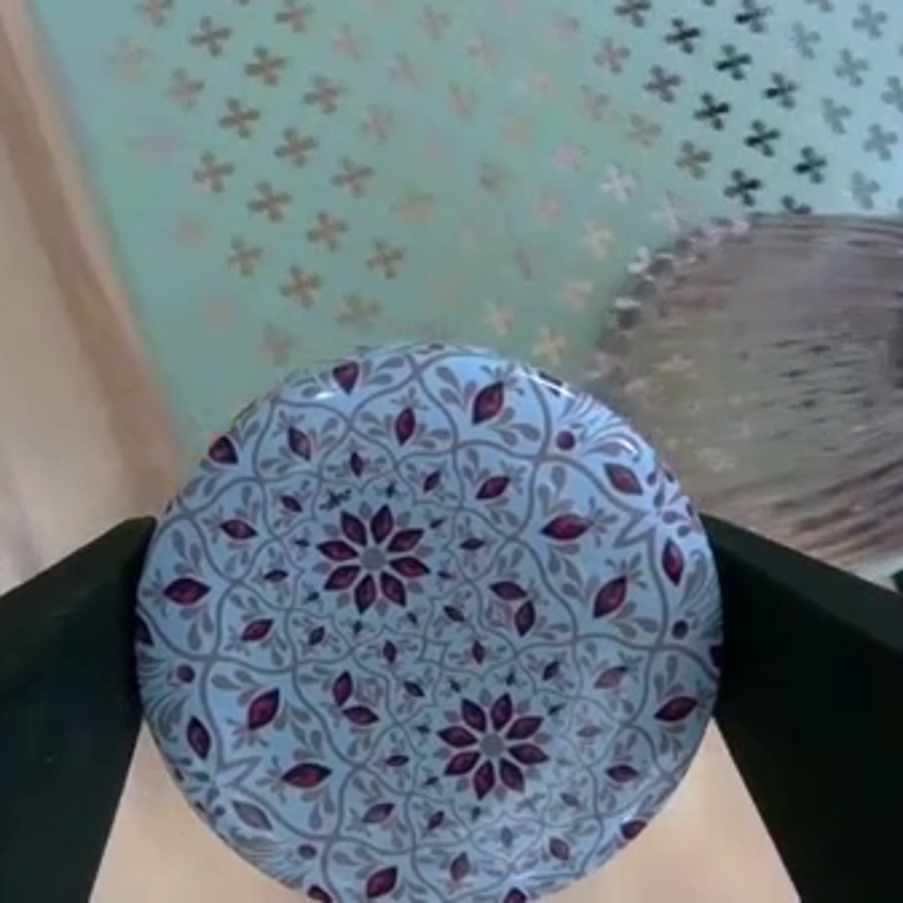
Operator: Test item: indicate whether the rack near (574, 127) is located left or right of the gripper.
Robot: Right
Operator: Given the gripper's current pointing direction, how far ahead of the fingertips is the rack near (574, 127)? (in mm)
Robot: 80 mm
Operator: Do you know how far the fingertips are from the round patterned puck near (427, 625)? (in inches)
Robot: 0.9 in
